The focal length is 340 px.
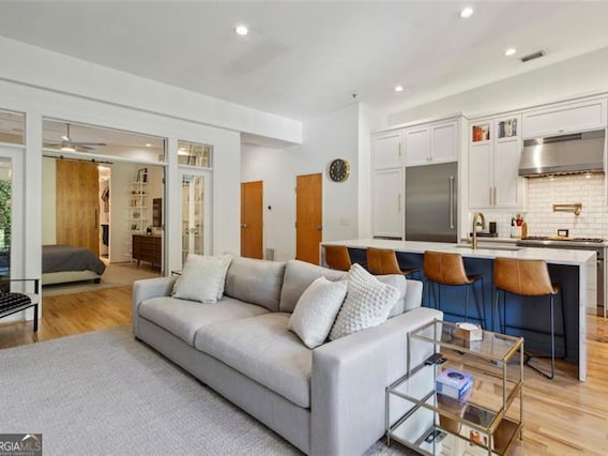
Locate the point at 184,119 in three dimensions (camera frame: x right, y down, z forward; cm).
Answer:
(-182, -167, 527)

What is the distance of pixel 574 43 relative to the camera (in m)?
3.99

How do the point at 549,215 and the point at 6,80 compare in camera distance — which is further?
the point at 549,215

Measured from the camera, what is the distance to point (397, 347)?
5.80 ft

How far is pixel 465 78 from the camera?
4.96 meters

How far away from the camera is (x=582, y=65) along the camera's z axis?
14.3ft

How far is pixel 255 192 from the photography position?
789 centimetres

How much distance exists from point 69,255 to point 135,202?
12.1 ft

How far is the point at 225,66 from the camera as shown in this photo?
4421mm

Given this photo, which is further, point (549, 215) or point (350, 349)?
point (549, 215)

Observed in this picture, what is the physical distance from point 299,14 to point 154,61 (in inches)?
81.8

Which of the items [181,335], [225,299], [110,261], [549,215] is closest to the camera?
[181,335]

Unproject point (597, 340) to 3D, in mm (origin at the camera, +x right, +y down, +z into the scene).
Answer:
(2831, 1087, 3145)

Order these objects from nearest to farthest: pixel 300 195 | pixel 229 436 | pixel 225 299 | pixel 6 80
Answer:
pixel 229 436, pixel 225 299, pixel 6 80, pixel 300 195

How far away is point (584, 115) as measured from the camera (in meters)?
4.09

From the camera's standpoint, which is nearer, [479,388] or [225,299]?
[479,388]

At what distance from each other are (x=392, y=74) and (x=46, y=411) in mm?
4947

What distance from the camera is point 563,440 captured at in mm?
1752

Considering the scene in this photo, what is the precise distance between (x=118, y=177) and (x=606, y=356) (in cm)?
989

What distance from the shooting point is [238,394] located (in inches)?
79.4

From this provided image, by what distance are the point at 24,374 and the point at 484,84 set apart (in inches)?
255

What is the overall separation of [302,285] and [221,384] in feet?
2.81

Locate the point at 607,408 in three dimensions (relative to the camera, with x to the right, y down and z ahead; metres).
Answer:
(1.89, 1.13, 2.04)
